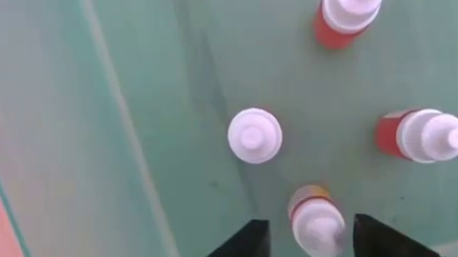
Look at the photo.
> For the gripper to line up with the small white-capped bottle located at (317, 220), what vertical move in the end effector's frame is needed?
0.003 metres up
